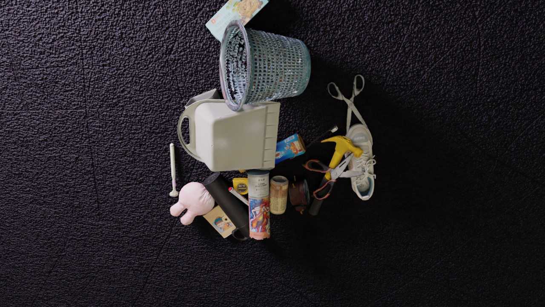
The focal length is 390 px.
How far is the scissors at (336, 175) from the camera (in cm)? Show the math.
Edges: (314, 198), (361, 171)
Real size parallel to the image plane ≈ 16.6 cm
Size in pixels = √((361 - 314)² + (198 - 171)²) = 54 px
Distance from the camera = focal length · real size / size in pixels = 390 · 16.6 / 54 = 119.9 cm
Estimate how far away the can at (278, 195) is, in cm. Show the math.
Edges: (279, 175), (278, 214)
Real size parallel to the image plane ≈ 12.7 cm
Size in pixels = √((279 - 278)² + (214 - 175)²) = 39 px
Distance from the camera = focal length · real size / size in pixels = 390 · 12.7 / 39 = 127.0 cm
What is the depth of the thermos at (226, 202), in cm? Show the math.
Edges: (212, 173), (249, 238)
Real size parallel to the image plane ≈ 24.6 cm
Size in pixels = √((249 - 212)² + (238 - 173)²) = 75 px
Distance from the camera = focal length · real size / size in pixels = 390 · 24.6 / 75 = 127.9 cm
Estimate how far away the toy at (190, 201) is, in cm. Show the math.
Edges: (172, 215), (205, 187)
Real size parallel to the image plane ≈ 14.5 cm
Size in pixels = √((205 - 172)² + (215 - 187)²) = 43 px
Distance from the camera = focal length · real size / size in pixels = 390 · 14.5 / 43 = 131.5 cm
